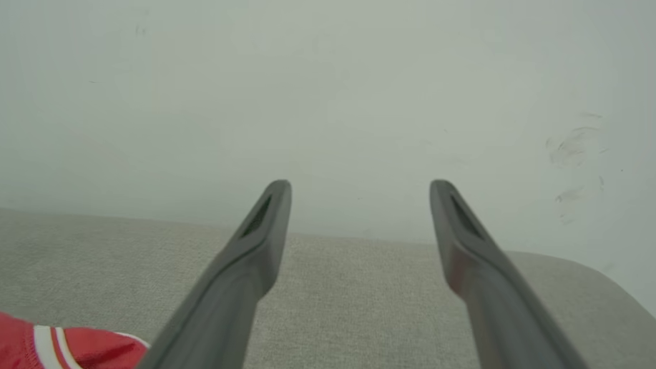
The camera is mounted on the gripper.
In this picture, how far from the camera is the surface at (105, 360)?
10.0 inches.
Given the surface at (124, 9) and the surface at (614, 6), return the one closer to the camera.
The surface at (614, 6).
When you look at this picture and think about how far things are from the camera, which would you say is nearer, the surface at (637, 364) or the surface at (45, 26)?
The surface at (637, 364).
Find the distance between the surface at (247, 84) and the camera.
23.7 inches.
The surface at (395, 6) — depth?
20.7 inches.
